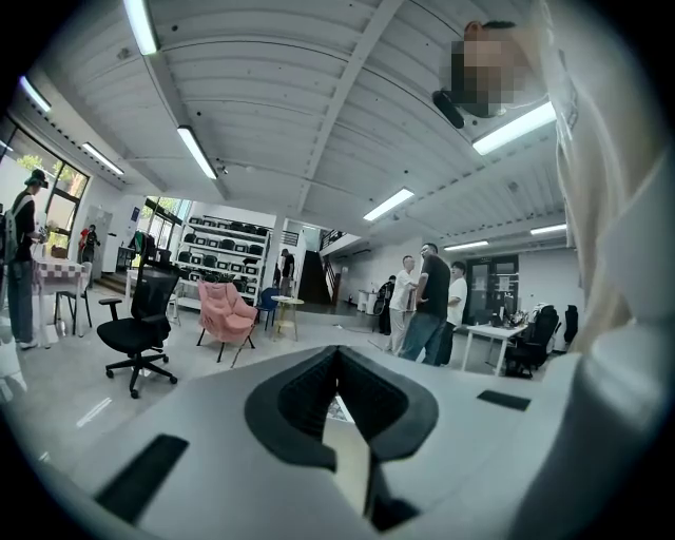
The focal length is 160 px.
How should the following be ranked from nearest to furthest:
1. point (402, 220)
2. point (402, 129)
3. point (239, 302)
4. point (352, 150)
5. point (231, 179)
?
point (402, 129) < point (352, 150) < point (239, 302) < point (231, 179) < point (402, 220)

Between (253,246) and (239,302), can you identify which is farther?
(253,246)

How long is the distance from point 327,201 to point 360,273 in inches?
115.98

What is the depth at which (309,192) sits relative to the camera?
3.047m

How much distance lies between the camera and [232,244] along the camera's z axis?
302.7 centimetres

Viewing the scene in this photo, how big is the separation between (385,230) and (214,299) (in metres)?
4.140

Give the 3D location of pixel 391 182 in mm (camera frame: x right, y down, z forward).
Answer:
(923, -1452, 2395)

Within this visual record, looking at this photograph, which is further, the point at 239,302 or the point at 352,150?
the point at 239,302

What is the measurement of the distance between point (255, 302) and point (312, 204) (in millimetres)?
2511

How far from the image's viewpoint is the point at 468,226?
3.138m

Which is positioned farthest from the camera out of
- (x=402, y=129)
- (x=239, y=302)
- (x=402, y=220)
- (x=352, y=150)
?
(x=402, y=220)

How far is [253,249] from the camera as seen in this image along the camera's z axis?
10.387 feet

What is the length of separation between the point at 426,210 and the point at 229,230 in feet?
13.693

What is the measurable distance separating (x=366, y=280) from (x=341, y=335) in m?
2.453

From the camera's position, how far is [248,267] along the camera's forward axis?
3119 millimetres

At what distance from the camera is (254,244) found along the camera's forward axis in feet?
10.566

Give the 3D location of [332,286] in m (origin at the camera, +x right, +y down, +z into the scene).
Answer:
(-0.127, 0.563, 5.317)

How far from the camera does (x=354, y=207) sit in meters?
3.398

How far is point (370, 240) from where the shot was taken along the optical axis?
16.164 ft

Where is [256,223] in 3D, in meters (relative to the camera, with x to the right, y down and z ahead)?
(-2.838, -1.663, 5.219)

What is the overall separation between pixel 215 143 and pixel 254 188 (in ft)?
4.285

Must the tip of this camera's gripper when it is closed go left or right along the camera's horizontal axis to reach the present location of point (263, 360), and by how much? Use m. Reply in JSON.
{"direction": "left", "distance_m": 0.947}

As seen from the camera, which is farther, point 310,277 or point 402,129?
point 310,277

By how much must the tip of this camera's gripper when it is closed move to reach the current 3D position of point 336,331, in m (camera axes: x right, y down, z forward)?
(0.002, 1.421, 3.519)

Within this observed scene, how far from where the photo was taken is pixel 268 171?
2233 millimetres

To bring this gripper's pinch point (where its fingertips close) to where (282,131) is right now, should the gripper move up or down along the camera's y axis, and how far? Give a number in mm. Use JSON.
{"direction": "up", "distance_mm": 1825}

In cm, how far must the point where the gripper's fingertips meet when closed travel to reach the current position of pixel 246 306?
241.8
